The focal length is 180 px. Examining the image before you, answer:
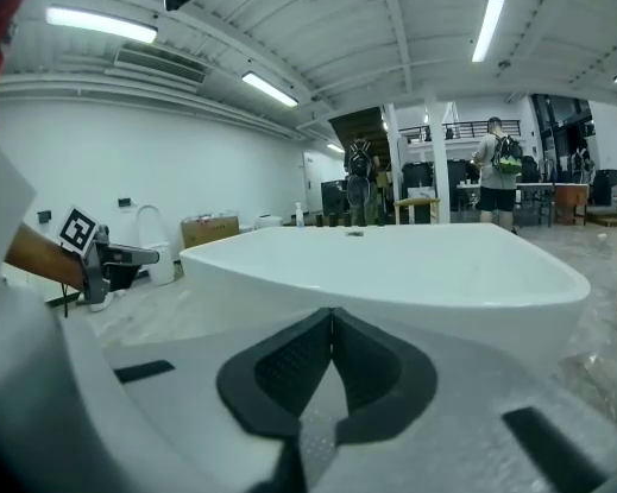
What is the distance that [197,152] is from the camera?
268.0 centimetres

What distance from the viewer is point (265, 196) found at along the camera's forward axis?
159.63 inches

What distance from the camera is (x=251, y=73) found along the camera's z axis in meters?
1.69

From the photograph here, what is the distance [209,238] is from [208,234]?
0.05 metres

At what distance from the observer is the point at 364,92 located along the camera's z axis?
2.65 meters

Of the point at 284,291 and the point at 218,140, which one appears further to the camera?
the point at 218,140

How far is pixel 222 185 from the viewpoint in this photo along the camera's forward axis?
317.8 cm

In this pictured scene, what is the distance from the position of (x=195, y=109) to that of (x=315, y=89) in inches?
86.66

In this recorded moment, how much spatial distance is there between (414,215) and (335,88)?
2.79m

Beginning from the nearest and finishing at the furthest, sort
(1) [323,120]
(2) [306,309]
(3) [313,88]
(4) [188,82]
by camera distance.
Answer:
1. (2) [306,309]
2. (4) [188,82]
3. (3) [313,88]
4. (1) [323,120]

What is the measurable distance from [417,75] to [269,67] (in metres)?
2.56

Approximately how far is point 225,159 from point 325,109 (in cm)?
243.9

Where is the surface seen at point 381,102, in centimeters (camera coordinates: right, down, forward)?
(138.0, -282.9, 267.5)

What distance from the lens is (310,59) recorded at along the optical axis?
1.82 meters

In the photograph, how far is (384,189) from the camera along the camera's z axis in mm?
3089

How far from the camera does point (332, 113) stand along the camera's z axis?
3.23 m

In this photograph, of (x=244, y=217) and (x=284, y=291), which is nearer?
(x=284, y=291)

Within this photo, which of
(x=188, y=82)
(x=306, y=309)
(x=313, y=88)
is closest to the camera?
(x=306, y=309)

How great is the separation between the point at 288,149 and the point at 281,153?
1.180ft

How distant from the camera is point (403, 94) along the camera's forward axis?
2352mm

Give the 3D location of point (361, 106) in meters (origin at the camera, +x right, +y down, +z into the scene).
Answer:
(1.036, -2.852, 2.881)

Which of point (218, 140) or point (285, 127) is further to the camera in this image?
point (285, 127)

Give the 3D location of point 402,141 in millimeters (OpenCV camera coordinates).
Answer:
(2218, -2481, 3465)
